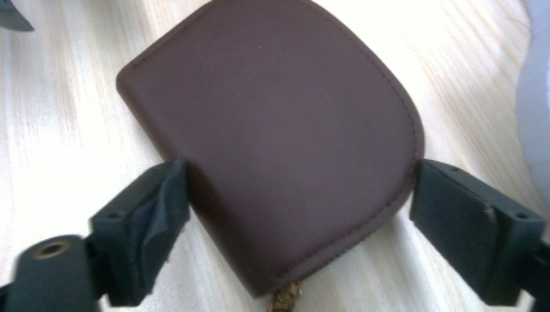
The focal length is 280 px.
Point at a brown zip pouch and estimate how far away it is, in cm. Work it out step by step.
Pixel: (260, 94)
Edges: (188, 186), (378, 59)
Size in pixels = sqrt((378 - 188)^2 + (186 - 59)^2) = 229 px
True size: about 8.2 cm
Depth = focal length * true size / size in pixels = 280 * 8.2 / 229 = 10.0 cm
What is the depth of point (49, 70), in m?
0.138
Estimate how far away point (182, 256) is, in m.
0.113
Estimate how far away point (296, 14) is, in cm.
11.9
